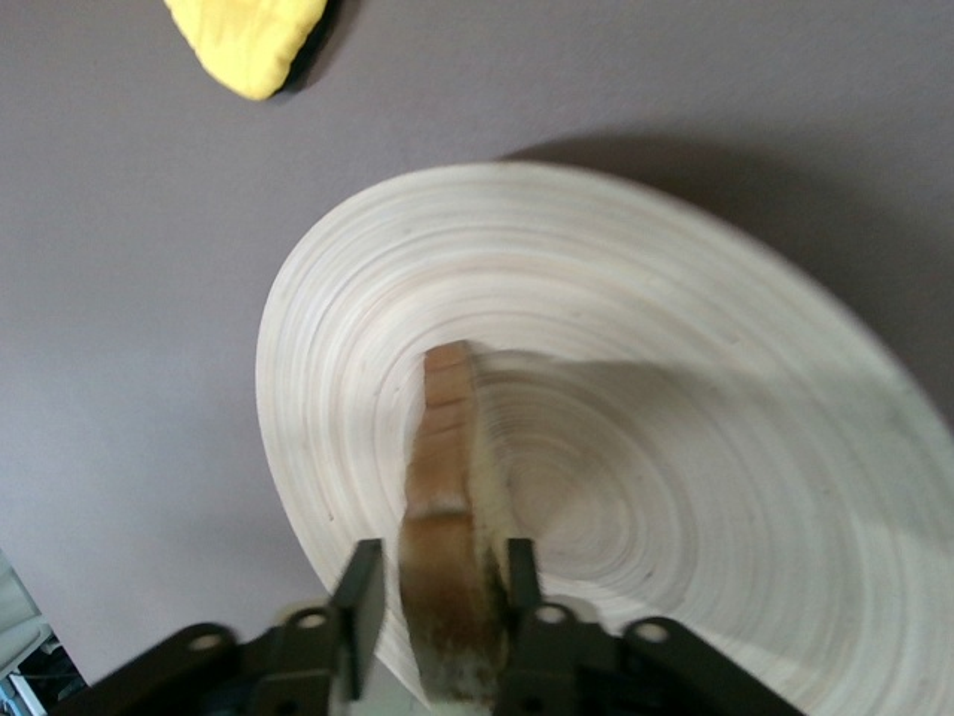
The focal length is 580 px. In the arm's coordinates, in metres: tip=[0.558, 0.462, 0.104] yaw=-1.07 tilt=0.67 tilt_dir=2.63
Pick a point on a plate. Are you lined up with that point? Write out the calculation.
Plate: at (731, 466)
Where the gripper would land if it went straight down: (499, 508)
Offset right in the picture: about 0.061 m
Offset up in the picture: about 0.013 m
Picture right, in the arm's axes = (cos(yaw), sin(yaw)) = (cos(-1.07), sin(-1.07)) = (0.480, -0.877)
Picture up, in the arm's axes = (-sin(yaw), cos(yaw)) = (0.877, 0.480)
Move = offset right * picture right + offset up * picture up = 0.061 * (0.480, -0.877) + 0.013 * (0.877, 0.480) = (0.041, -0.047) m
New position = tip + move = (0.558, 0.462) + (0.041, -0.047) = (0.599, 0.415) m
Length of the move = sqrt(0.041^2 + (-0.047)^2) = 0.062 m
Lined up (within 0.02 m)? 0.062 >= 0.02, so no
